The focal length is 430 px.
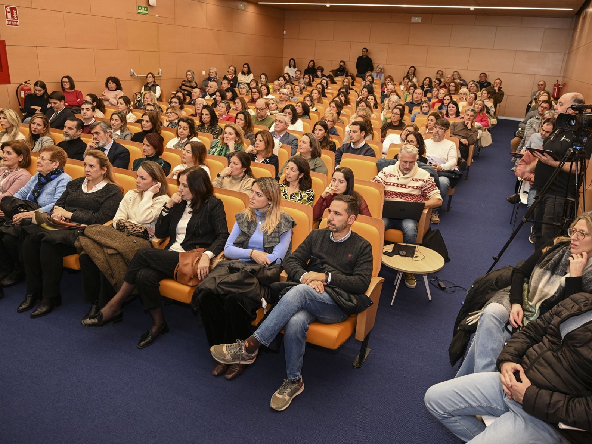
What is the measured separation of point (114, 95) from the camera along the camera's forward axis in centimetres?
824

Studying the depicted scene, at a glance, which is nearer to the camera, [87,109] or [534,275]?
[534,275]

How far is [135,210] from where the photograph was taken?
11.2 feet

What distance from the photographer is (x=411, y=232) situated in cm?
379

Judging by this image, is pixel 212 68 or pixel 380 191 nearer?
pixel 380 191

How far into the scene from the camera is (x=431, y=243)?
12.3 feet

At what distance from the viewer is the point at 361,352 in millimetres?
2864

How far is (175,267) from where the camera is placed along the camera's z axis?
2.97 m

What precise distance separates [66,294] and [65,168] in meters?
1.20

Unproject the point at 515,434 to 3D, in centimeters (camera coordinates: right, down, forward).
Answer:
(92, 89, 180)

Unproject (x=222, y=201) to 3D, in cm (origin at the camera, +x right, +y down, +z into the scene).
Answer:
(-57, -16, 339)

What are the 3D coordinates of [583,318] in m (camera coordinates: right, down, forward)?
(1.29, 0.43, 1.91)

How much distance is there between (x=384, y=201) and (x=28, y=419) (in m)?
2.91

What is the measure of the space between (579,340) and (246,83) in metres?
10.9

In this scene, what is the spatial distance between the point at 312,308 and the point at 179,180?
55.6 inches

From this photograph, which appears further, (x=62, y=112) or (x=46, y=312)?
(x=62, y=112)

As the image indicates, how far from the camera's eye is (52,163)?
12.4 ft

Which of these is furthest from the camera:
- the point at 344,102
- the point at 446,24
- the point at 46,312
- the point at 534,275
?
the point at 446,24

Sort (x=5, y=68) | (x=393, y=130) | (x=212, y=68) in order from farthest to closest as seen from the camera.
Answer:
(x=212, y=68)
(x=5, y=68)
(x=393, y=130)

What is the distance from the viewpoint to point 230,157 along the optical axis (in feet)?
13.2

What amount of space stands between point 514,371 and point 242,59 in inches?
512

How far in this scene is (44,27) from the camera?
25.5 feet

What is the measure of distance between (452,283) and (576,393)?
2.09 meters
